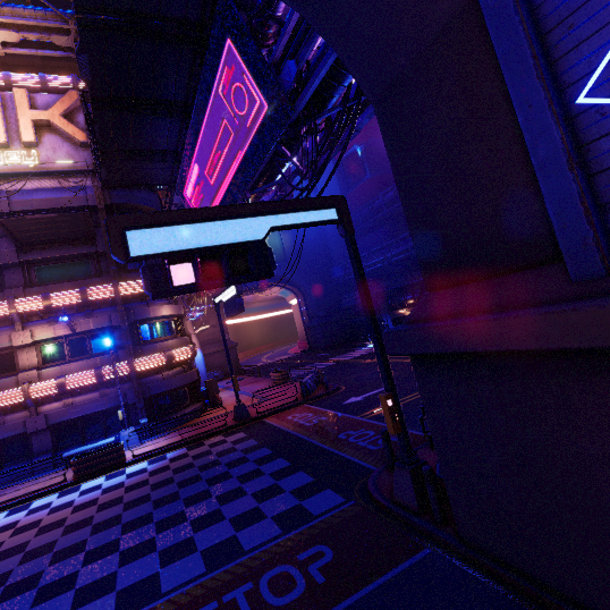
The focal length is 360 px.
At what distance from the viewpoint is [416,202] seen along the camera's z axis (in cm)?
664

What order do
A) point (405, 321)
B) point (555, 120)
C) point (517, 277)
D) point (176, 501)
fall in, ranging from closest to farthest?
point (555, 120), point (517, 277), point (405, 321), point (176, 501)

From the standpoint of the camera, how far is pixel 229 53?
11.7m

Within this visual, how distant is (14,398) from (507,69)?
23.7 meters

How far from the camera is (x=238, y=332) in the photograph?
77.7 m

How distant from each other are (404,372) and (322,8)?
815 inches

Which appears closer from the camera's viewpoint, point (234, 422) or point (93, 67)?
point (93, 67)

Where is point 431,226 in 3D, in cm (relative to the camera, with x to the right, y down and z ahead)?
(222, -141, 647)

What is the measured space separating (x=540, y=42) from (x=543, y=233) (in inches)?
89.9

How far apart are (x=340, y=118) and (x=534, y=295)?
28.0 ft

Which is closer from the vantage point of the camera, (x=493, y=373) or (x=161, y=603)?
(x=493, y=373)

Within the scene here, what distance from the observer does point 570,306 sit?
4.24 m

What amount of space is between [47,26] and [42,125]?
5.52 metres

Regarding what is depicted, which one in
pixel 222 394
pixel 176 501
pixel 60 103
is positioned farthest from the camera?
pixel 222 394

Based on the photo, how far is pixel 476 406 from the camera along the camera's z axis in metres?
5.94

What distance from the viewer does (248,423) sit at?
20.1m

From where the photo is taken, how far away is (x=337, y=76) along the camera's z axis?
394 inches

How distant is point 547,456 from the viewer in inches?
201

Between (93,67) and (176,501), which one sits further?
(93,67)

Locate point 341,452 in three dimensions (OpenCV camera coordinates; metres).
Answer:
(1.23, 5.06, 12.86)

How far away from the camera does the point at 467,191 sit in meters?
5.71

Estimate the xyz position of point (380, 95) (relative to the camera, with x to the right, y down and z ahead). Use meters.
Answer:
(1.43, -4.02, 6.83)

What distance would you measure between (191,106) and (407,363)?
2106 cm
